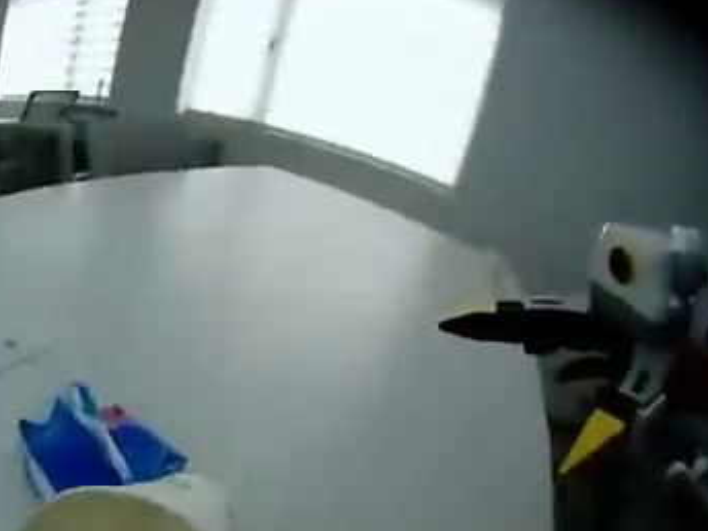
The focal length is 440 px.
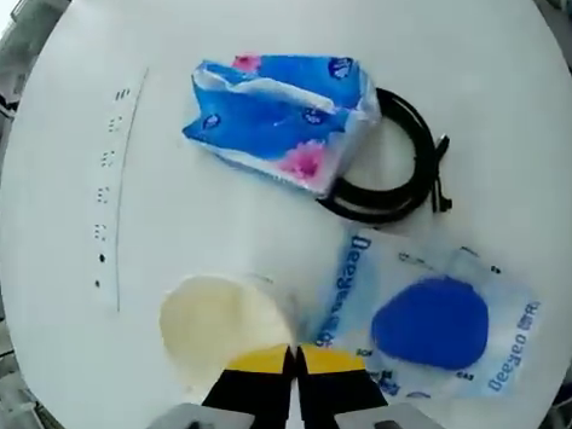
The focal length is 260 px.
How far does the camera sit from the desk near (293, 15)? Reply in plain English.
Measured from the camera, the desk near (293, 15) is 0.22 metres away.

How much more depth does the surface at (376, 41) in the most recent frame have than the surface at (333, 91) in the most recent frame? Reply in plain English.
Subtracting the depth of the surface at (333, 91) in the most recent frame from that of the surface at (376, 41) in the most recent frame gives 0.03 metres.

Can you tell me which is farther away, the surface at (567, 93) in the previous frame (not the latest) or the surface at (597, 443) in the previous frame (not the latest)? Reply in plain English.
Between the surface at (567, 93) in the previous frame (not the latest) and the surface at (597, 443) in the previous frame (not the latest), the more distant from the lens is the surface at (567, 93) in the previous frame (not the latest).

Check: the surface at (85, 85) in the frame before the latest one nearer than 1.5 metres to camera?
no

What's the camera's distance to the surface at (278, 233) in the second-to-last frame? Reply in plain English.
The depth of the surface at (278, 233) in the second-to-last frame is 0.96 metres.

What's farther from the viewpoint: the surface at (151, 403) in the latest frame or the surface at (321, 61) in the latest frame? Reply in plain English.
Of the surface at (151, 403) in the latest frame and the surface at (321, 61) in the latest frame, the camera is farther from the surface at (151, 403) in the latest frame.

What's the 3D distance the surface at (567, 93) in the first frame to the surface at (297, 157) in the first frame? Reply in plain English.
The Euclidean distance from the surface at (567, 93) in the first frame to the surface at (297, 157) in the first frame measures 1.58 metres.

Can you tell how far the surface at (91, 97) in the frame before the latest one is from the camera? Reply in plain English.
The depth of the surface at (91, 97) in the frame before the latest one is 2.89 metres.

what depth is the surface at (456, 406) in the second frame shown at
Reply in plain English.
From where the picture was taken, the surface at (456, 406) in the second frame shown is about 0.16 metres away.

